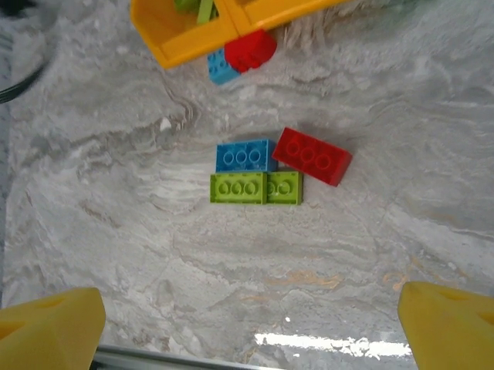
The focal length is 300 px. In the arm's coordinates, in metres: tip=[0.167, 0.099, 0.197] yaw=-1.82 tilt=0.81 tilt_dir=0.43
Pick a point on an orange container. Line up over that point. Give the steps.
Orange container: at (172, 34)
Spot straight below the gripper: (376, 254)
Error right in the picture: about -0.216 m
Error up in the picture: about 0.272 m
Picture right, in the arm's axes = (cos(yaw), sin(yaw)) = (cos(-1.82), sin(-1.82)) = (-0.247, -0.969)
Picture up, in the arm's axes = (-sin(yaw), cos(yaw)) = (0.969, -0.247)
Move = error right * picture right + error up * picture up = -0.216 * (-0.247, -0.969) + 0.272 * (0.969, -0.247) = (0.317, 0.142) m
Target = tip + move = (0.167, 0.099) + (0.317, 0.142) = (0.484, 0.241) m
Distance to move = sqrt(0.317^2 + 0.142^2) = 0.347 m
Lined up before the move (within 0.02 m)? 0.347 >= 0.02, so no
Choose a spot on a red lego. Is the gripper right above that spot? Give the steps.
Red lego: at (311, 156)
Spot straight below the gripper: (376, 254)
Error right in the picture: about -0.044 m
Error up in the picture: about 0.087 m
Picture right, in the arm's axes = (cos(yaw), sin(yaw)) = (cos(-1.82), sin(-1.82)) = (-0.247, -0.969)
Picture up, in the arm's axes = (-sin(yaw), cos(yaw)) = (0.969, -0.247)
Move = error right * picture right + error up * picture up = -0.044 * (-0.247, -0.969) + 0.087 * (0.969, -0.247) = (0.095, 0.021) m
Target = tip + move = (0.167, 0.099) + (0.095, 0.021) = (0.262, 0.120) m
Distance to move = sqrt(0.095^2 + 0.021^2) = 0.097 m
Lined up (within 0.02 m)? 0.097 >= 0.02, so no
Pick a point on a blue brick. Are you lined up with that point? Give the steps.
Blue brick: at (244, 156)
Spot straight below the gripper: (376, 254)
Error right in the picture: about -0.116 m
Error up in the picture: about 0.098 m
Picture right, in the arm's axes = (cos(yaw), sin(yaw)) = (cos(-1.82), sin(-1.82)) = (-0.247, -0.969)
Picture up, in the arm's axes = (-sin(yaw), cos(yaw)) = (0.969, -0.247)
Move = error right * picture right + error up * picture up = -0.116 * (-0.247, -0.969) + 0.098 * (0.969, -0.247) = (0.124, 0.088) m
Target = tip + move = (0.167, 0.099) + (0.124, 0.088) = (0.291, 0.187) m
Distance to move = sqrt(0.124^2 + 0.088^2) = 0.152 m
Lined up (within 0.02 m)? 0.152 >= 0.02, so no
